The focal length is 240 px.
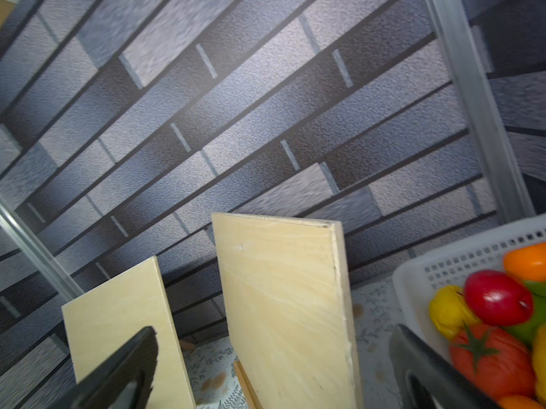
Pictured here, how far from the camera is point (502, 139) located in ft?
1.41

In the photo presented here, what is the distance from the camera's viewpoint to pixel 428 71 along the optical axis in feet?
1.47

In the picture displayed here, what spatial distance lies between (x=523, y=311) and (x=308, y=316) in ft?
0.81

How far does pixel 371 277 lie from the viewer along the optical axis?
0.59m

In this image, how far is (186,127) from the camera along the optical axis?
563 mm

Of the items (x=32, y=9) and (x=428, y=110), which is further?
(x=32, y=9)

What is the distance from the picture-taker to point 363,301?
0.51m

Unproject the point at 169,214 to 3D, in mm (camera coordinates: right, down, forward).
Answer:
(-286, 26, 647)

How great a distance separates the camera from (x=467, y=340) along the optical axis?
0.28 m

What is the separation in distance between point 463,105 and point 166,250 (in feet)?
2.56

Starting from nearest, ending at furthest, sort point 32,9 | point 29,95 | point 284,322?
point 284,322
point 32,9
point 29,95

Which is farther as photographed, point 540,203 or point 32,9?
point 32,9

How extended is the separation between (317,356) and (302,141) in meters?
0.43

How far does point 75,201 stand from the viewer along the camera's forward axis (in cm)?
68.7

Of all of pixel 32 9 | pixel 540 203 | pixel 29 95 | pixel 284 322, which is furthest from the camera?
pixel 29 95

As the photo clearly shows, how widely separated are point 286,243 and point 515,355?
0.852 feet

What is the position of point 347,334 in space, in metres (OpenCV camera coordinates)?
(0.048, 0.077, 0.150)

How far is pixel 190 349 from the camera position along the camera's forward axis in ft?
2.38

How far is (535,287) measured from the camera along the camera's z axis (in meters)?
0.27

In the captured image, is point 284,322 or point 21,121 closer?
point 284,322

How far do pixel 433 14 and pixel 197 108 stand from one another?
48.7 centimetres

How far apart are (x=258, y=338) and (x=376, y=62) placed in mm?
505

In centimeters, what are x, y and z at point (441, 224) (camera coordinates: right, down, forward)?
(38.1, 4.2, 53.2)
